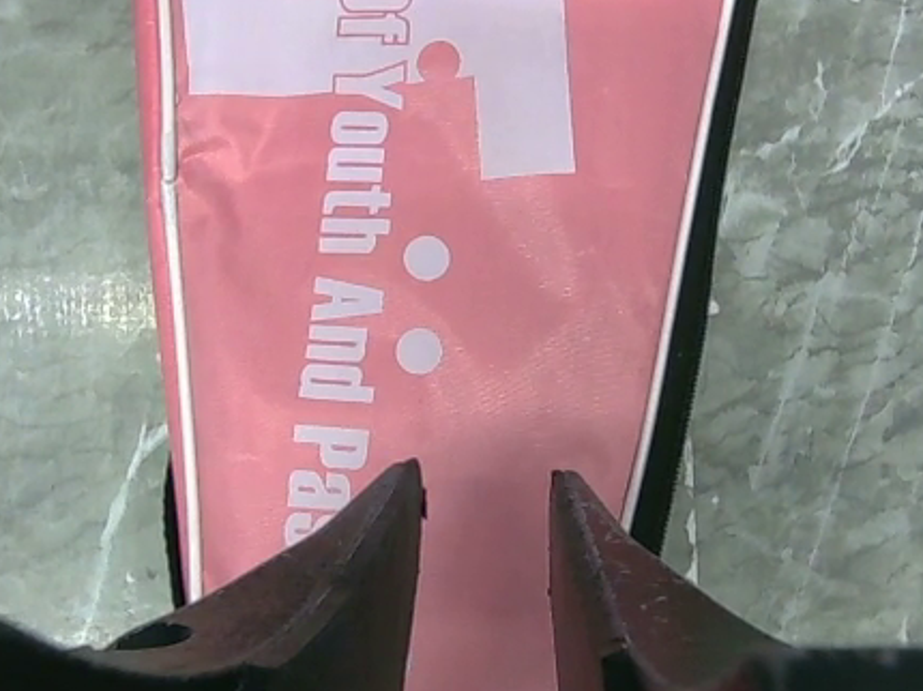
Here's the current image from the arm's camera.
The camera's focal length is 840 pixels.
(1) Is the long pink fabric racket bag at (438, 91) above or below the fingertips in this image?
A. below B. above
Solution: B
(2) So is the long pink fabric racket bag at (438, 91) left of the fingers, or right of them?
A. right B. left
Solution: B
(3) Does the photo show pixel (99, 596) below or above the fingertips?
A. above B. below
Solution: B
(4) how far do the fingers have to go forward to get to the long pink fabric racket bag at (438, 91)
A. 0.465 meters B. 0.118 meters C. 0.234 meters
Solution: B
